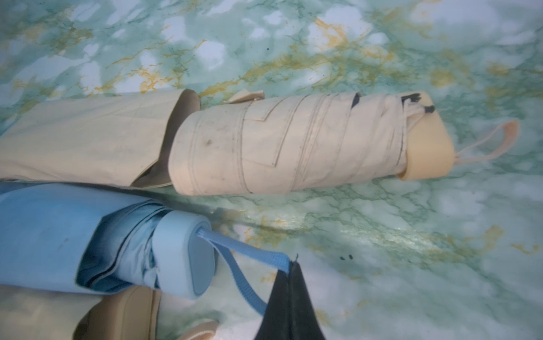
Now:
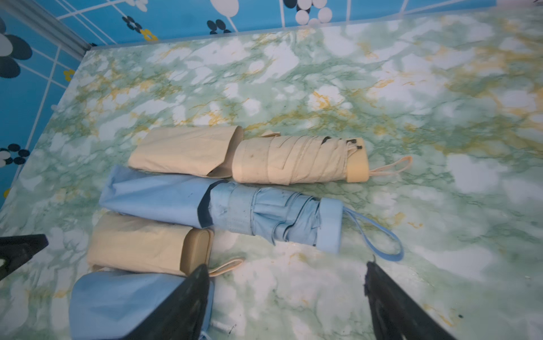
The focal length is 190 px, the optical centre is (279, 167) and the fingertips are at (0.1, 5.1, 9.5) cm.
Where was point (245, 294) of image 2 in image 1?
out of view
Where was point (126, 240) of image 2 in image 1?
out of view
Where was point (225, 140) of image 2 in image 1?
[161, 116]
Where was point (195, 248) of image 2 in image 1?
[119, 324]
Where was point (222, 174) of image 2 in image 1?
[162, 181]
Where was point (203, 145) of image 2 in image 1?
[121, 129]
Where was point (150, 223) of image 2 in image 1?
[20, 290]
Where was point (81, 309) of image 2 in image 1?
out of view
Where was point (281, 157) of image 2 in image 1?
[270, 142]
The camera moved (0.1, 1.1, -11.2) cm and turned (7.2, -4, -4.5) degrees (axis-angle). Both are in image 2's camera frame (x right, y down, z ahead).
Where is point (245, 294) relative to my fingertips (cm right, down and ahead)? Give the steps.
In image 1: out of view, so can't triangulate
Estimated depth ≈ 22.1 cm
Right of the camera ≈ -4.1 cm
Down from the camera ≈ 13.9 cm
From the fingertips = (right, down, depth) − fingertips = (-4.1, 13.9, 22.1) − (0.1, 5.1, 9.5) = (-4.2, 8.8, 12.6) cm
Between the fingers? no
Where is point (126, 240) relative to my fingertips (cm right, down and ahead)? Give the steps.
In image 1: out of view, so can't triangulate
Estimated depth ≈ 22.7 cm
Right of the camera ≈ -18.5 cm
Down from the camera ≈ 8.2 cm
From the fingertips = (right, down, depth) − fingertips = (-18.5, 8.2, 22.7) − (0.1, 5.1, 9.5) = (-18.6, 3.1, 13.2) cm
Between the fingers? no
